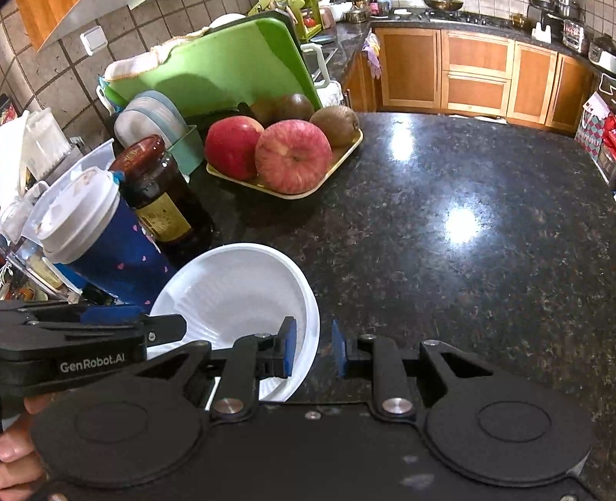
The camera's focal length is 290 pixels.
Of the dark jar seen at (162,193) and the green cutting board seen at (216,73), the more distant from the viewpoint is the green cutting board.
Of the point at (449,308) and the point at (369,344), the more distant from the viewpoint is the point at (449,308).
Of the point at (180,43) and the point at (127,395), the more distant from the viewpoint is the point at (180,43).
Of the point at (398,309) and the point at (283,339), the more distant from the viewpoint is the point at (398,309).
